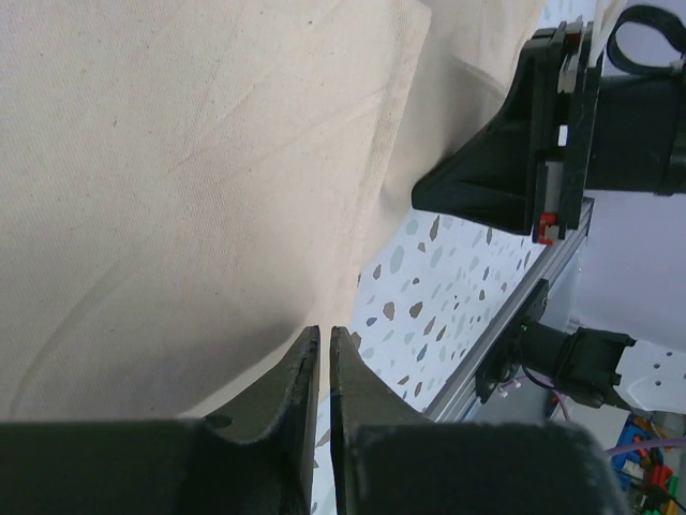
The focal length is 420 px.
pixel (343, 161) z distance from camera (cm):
21.8
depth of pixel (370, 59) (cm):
21.5
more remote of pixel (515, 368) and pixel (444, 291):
pixel (515, 368)
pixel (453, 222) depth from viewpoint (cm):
35.3
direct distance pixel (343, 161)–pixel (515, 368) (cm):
46.6
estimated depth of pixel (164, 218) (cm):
14.7
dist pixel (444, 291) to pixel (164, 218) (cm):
27.9
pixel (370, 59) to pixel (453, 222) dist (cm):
17.3
